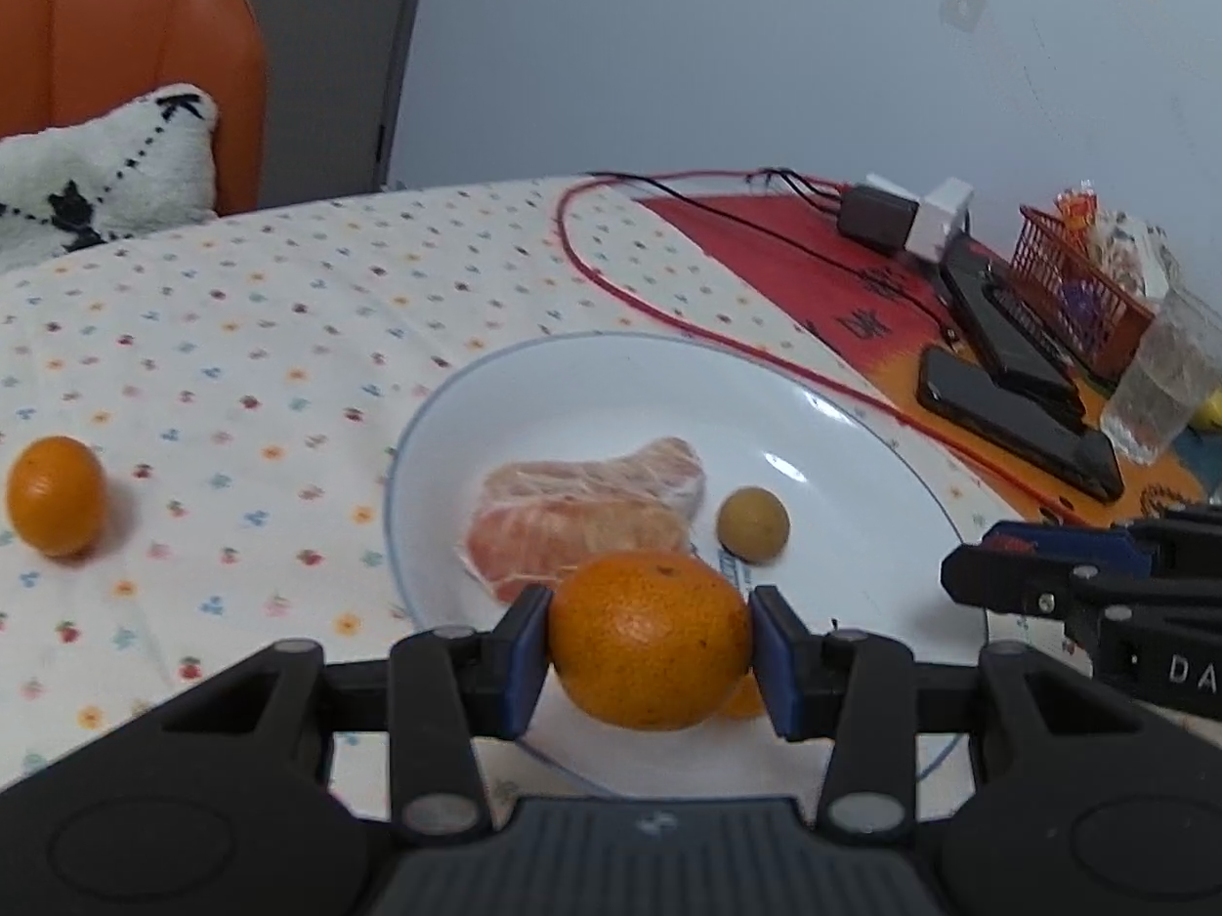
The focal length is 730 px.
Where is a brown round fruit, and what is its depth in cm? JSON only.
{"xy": [752, 520], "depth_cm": 26.1}
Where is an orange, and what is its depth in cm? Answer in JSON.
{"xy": [650, 634], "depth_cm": 12.7}
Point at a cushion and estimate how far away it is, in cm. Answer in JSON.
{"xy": [150, 176], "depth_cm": 53.5}
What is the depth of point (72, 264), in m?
0.291
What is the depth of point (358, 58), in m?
1.578
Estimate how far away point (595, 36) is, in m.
1.172
